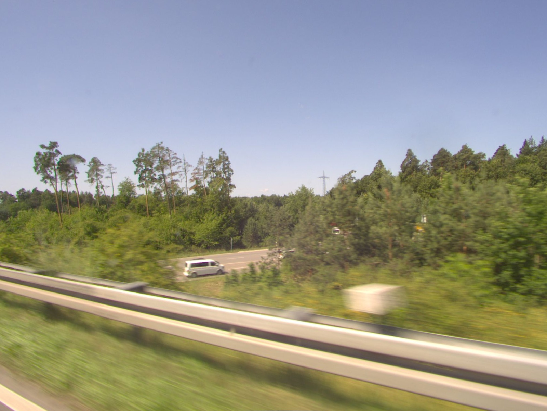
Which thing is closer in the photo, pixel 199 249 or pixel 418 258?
pixel 418 258

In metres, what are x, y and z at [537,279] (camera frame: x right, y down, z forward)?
(13.09, 3.54, 16.27)

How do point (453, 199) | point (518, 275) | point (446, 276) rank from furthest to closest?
1. point (453, 199)
2. point (518, 275)
3. point (446, 276)

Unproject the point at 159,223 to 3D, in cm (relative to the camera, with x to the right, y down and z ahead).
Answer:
(-2489, 373, 7364)

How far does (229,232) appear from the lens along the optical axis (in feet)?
242

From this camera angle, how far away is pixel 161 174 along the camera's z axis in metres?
78.0

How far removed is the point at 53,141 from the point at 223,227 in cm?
3929

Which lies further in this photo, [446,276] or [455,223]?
[455,223]

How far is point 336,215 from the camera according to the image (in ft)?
77.6

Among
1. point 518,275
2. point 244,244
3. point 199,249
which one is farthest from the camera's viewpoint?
point 244,244

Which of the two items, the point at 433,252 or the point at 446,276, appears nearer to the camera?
the point at 446,276

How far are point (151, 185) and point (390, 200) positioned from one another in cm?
6480

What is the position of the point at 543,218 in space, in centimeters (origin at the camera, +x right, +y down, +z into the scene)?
(1424, 64, 1733)

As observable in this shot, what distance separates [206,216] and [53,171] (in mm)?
32919

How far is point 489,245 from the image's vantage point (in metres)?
17.9

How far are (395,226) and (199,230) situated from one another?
203 ft

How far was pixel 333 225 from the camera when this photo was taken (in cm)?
2408

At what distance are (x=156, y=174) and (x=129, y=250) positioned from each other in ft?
237

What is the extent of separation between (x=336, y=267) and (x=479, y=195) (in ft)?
32.6

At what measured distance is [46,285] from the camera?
3904 millimetres

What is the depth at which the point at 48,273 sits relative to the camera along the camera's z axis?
4652mm

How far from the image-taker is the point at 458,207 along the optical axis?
2317cm

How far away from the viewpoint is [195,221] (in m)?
78.2
